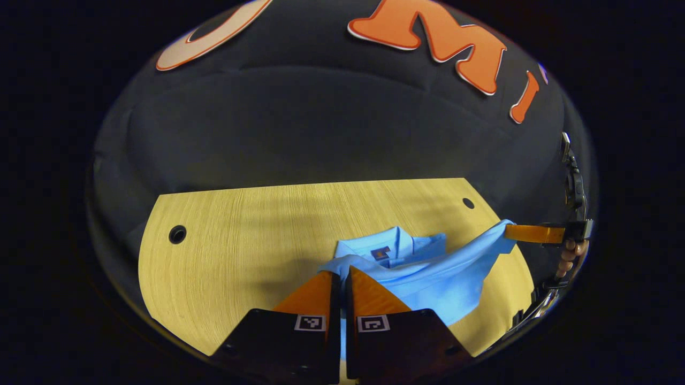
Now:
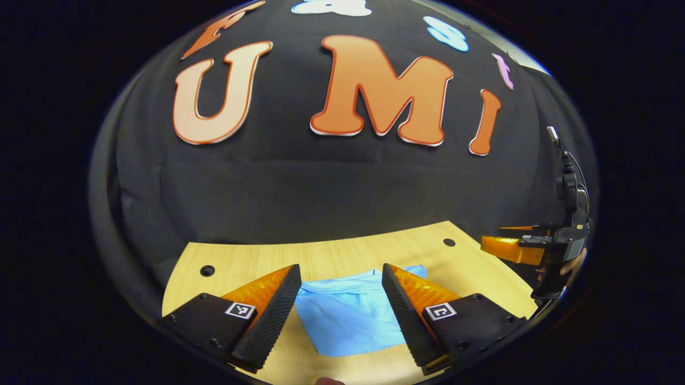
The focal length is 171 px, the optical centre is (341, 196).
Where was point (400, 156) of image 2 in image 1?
[450, 92]
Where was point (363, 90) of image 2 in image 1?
[423, 17]
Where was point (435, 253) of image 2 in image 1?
[457, 213]
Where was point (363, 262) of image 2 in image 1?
[382, 216]
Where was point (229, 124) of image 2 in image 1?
[226, 28]
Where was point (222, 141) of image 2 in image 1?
[209, 52]
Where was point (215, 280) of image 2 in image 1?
[187, 248]
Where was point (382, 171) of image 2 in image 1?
[428, 102]
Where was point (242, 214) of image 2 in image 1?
[223, 147]
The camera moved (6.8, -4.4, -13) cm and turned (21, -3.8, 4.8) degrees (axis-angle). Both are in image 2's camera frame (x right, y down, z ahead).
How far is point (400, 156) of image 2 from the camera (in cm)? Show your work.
Same point in image 1: (450, 92)
Lens distortion: too large to triangulate
Depth ≈ 42.1 cm
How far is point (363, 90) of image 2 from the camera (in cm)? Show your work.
Same point in image 1: (423, 17)
Lens distortion: too large to triangulate
Depth ≈ 30.8 cm
